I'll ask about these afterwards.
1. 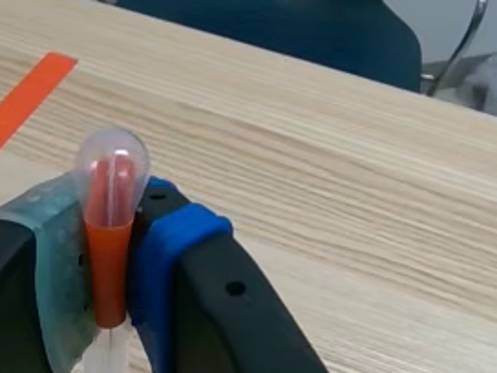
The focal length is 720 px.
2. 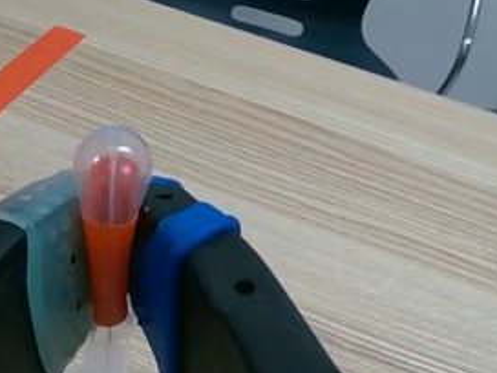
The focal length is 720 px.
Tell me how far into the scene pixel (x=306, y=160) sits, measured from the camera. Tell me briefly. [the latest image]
The camera is separated from pixel (x=306, y=160) by 13.9 in.

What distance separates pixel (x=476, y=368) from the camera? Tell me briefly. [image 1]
From the lens, pixel (x=476, y=368) is about 12.1 in away.

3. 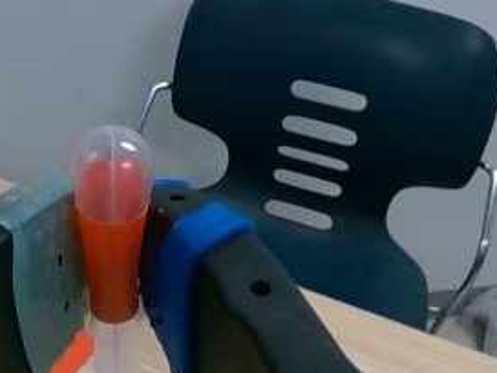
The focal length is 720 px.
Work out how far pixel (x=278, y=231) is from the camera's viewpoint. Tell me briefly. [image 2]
Pixel (x=278, y=231) is at a depth of 12.3 in.

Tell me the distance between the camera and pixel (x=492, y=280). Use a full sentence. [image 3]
From the look of it, pixel (x=492, y=280) is 66.5 in from the camera.

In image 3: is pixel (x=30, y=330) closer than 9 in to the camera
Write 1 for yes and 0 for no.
1

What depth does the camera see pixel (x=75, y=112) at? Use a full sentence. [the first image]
From where the picture was taken, pixel (x=75, y=112) is about 15.0 in away.

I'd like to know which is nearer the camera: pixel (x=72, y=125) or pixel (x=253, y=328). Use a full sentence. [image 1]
Between pixel (x=72, y=125) and pixel (x=253, y=328), the one more in the foreground is pixel (x=253, y=328).

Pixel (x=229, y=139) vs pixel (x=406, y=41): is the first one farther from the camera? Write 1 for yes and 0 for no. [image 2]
0

